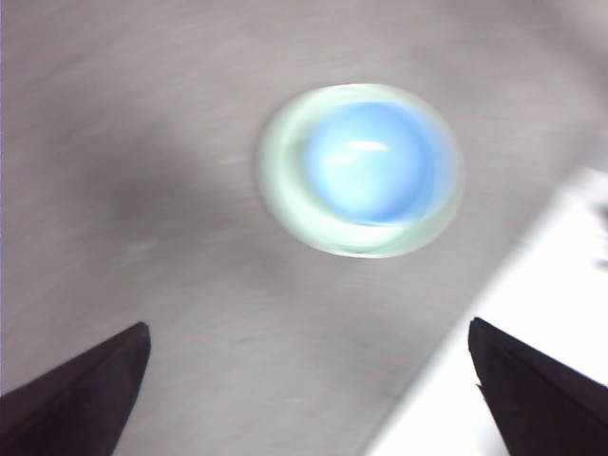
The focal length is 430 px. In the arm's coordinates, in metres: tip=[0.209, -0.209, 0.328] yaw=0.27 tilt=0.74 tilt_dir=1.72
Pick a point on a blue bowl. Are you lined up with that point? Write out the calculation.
Blue bowl: pixel (371, 163)
Spot straight below the gripper: (278, 380)
Gap right in the picture ≈ 0.100 m
Gap up in the picture ≈ 0.229 m
Picture right, in the arm's axes = (cos(yaw), sin(yaw)) = (cos(0.27), sin(0.27)) = (0.964, 0.267)
Picture up, in the arm's axes = (-sin(yaw), cos(yaw)) = (-0.267, 0.964)
Move = gap right × picture right + gap up × picture up = 0.100 × (0.964, 0.267) + 0.229 × (-0.267, 0.964) = (0.035, 0.247) m
Target = tip + move = (0.209, -0.209) + (0.035, 0.247) = (0.244, 0.038) m
Length of the move = √(0.035² + 0.247²) = 0.249 m
Lined up (within 0.02 m)? 0.249 ≥ 0.02, so no
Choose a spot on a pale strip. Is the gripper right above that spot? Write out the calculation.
Pale strip: pixel (513, 323)
Spot straight below the gripper: (278, 380)
Gap right in the picture ≈ 0.250 m
Gap up in the picture ≈ 0.057 m
Picture right, in the arm's axes = (cos(yaw), sin(yaw)) = (cos(0.27), sin(0.27)) = (0.964, 0.267)
Picture up, in the arm's axes = (-sin(yaw), cos(yaw)) = (-0.267, 0.964)
Move = gap right × picture right + gap up × picture up = 0.250 × (0.964, 0.267) + 0.057 × (-0.267, 0.964) = (0.226, 0.122) m
Target = tip + move = (0.209, -0.209) + (0.226, 0.122) = (0.435, -0.087) m
Length of the move = √(0.226² + 0.122²) = 0.257 m
Lined up (within 0.02 m)? 0.257 ≥ 0.02, so no
